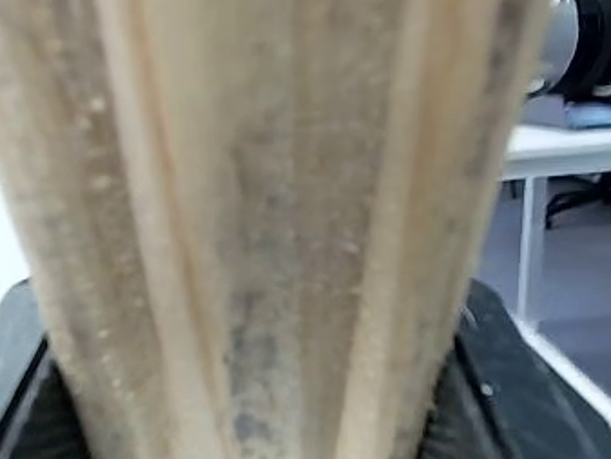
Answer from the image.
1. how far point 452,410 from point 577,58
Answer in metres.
About 0.39 m apart.
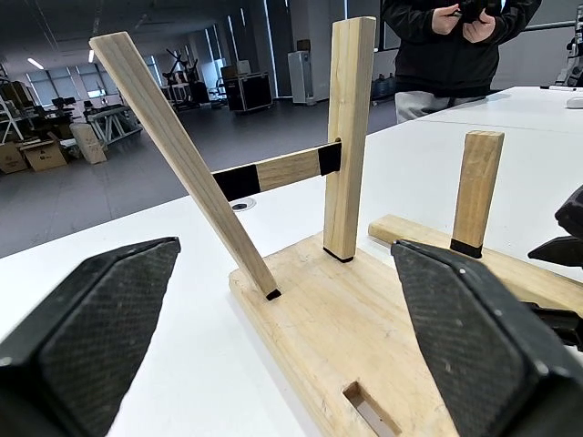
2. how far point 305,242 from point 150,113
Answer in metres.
About 0.21 m apart.
